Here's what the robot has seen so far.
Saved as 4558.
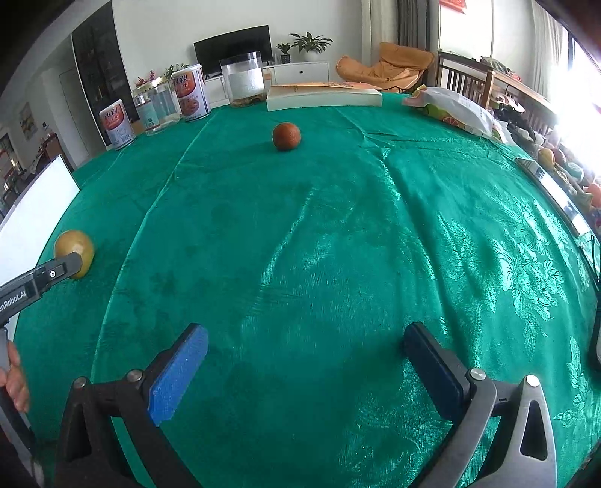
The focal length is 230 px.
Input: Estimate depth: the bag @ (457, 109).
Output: 258 mm or so.
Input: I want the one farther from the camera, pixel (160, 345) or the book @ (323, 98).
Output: The book @ (323, 98) is further.
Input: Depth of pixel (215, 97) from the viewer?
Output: Estimated at 2026 mm.
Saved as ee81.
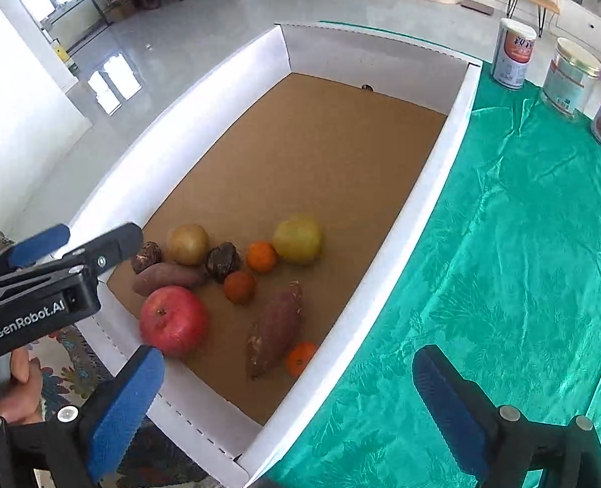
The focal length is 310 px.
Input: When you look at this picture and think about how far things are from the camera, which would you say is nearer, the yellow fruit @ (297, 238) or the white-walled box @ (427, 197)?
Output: The nearer one is the white-walled box.
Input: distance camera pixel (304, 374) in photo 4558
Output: It's roughly 102 mm from the lens.
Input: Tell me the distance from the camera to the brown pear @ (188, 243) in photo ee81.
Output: I'd say 291 mm.
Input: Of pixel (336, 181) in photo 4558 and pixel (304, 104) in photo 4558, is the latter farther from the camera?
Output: yes
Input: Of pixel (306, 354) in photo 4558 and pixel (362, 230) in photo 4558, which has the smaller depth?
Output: Pixel (306, 354) in photo 4558.
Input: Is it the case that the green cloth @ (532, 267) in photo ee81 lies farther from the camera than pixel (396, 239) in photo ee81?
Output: yes
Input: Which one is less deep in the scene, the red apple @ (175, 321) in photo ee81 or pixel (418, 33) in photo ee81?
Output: The red apple @ (175, 321) in photo ee81, I think.
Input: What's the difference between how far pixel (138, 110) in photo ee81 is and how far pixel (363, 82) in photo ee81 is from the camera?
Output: My estimate is 1169 mm.
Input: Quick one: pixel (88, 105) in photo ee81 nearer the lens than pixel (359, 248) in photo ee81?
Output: no
